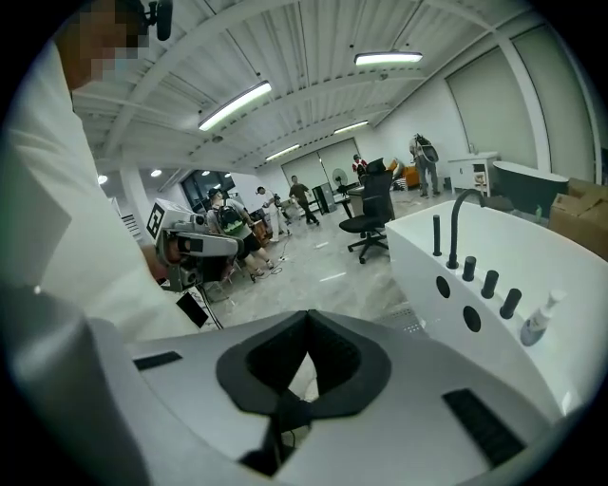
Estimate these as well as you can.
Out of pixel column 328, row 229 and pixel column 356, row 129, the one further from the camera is pixel column 356, row 129.
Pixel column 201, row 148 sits 236cm from the camera.
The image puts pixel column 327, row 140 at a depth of 464cm.
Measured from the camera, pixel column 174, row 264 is 19cm away.
